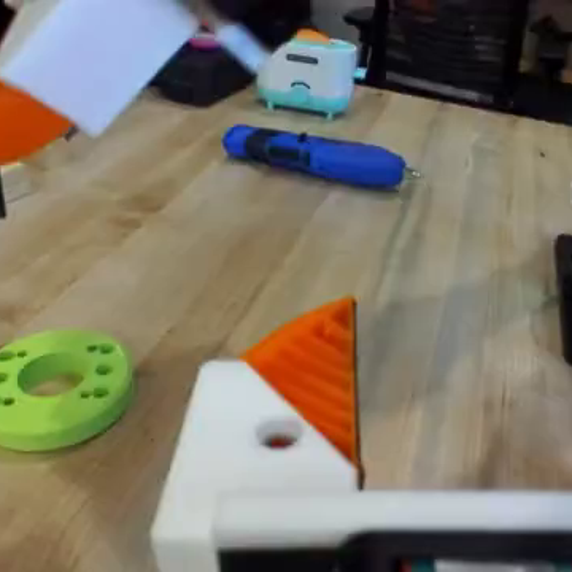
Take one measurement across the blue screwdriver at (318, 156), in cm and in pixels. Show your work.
Real size ≈ 22.8 cm
Edges: (222, 141), (417, 173)
Size in pixels = √((417 − 222)² + (173 − 141)²) = 198 px
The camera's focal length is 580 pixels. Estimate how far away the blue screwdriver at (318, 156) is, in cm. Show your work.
Depth = focal length × real size ÷ size in pixels = 580 × 22.8 ÷ 198 = 66.8 cm
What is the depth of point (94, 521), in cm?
29.6
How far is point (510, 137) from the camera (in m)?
0.839
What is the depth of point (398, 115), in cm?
85.9
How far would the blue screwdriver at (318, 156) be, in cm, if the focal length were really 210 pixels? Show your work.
Depth = focal length × real size ÷ size in pixels = 210 × 22.8 ÷ 198 = 24.2 cm
